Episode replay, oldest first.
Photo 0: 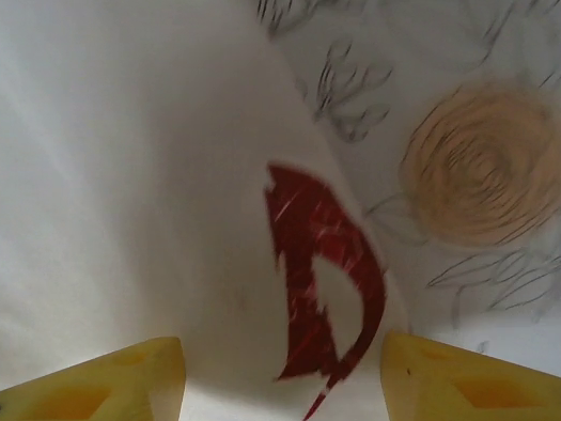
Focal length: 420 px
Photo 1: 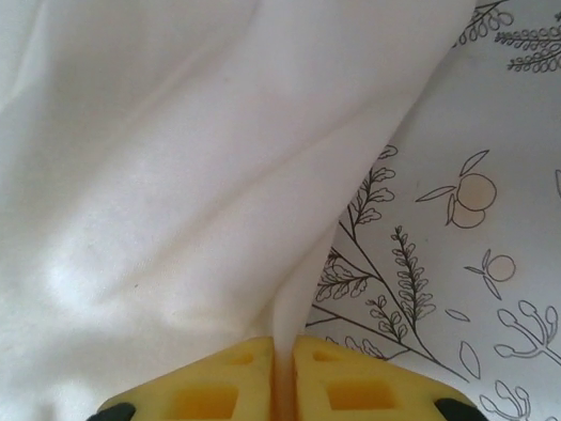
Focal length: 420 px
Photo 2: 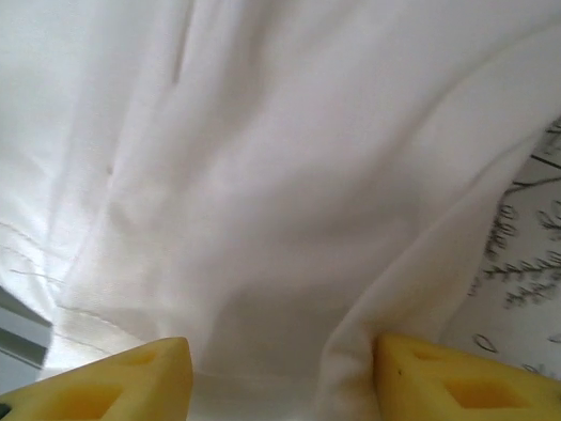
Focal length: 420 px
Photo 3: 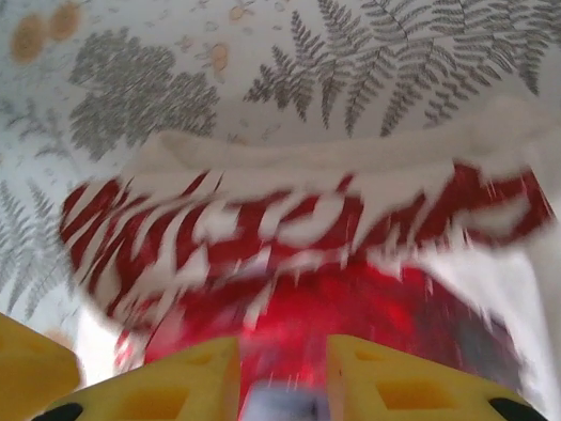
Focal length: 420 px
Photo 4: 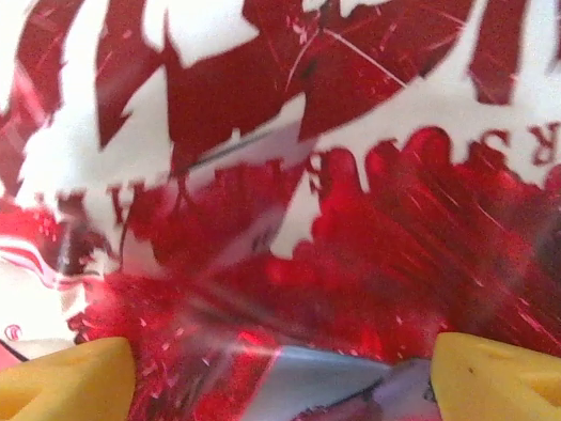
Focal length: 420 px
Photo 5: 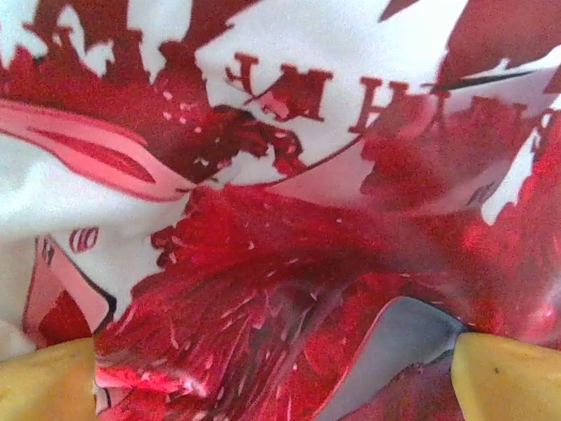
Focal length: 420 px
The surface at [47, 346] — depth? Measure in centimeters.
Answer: about 8.8 cm
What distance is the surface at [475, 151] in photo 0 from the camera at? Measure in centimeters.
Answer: about 9.4 cm
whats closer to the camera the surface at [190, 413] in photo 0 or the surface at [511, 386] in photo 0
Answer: the surface at [511, 386] in photo 0
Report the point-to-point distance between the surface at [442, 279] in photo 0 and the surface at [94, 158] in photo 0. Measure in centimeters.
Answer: about 8.8 cm
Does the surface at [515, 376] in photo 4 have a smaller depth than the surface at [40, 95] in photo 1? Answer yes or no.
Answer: yes
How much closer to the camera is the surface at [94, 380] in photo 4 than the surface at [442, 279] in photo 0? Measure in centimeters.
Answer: 2.6 cm
